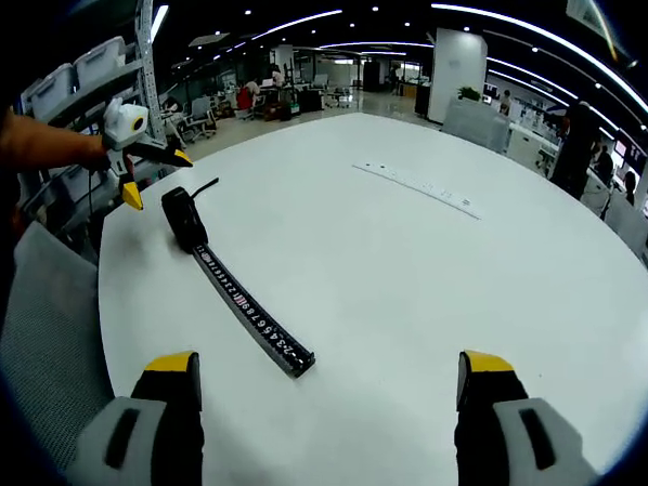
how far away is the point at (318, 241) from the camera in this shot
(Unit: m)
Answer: 0.31 metres
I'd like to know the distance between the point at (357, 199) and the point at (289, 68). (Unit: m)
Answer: 6.28 metres
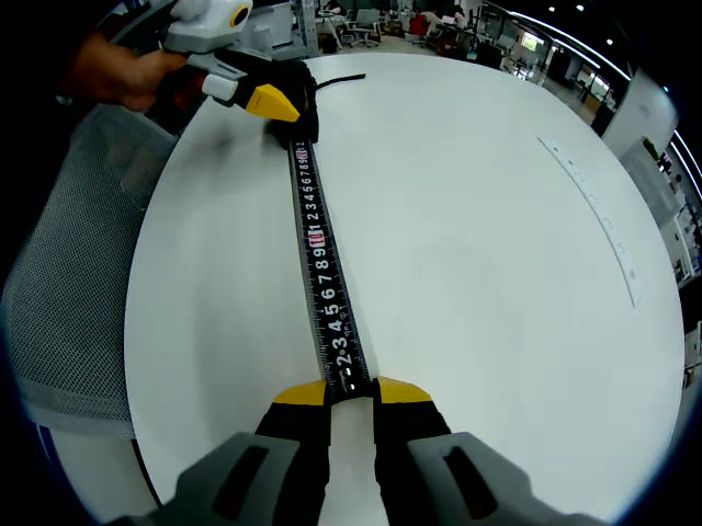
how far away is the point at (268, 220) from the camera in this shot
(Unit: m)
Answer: 0.17 metres
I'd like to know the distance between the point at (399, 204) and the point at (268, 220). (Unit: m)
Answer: 0.11 metres
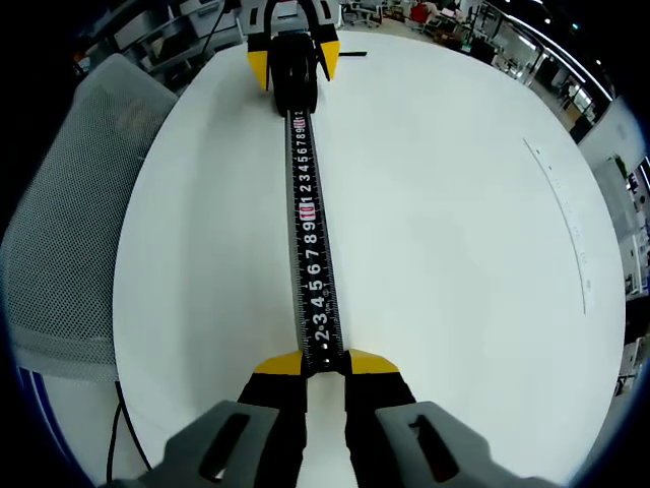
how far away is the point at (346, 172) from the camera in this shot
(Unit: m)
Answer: 0.17 metres
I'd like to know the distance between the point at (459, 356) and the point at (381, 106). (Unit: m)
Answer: 0.26 metres
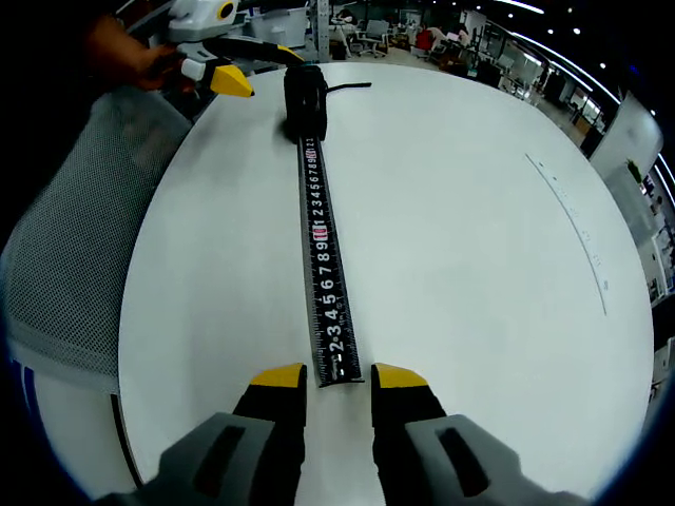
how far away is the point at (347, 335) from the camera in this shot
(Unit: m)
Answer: 0.13 metres
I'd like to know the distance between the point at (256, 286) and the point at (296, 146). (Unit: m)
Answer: 0.17 metres
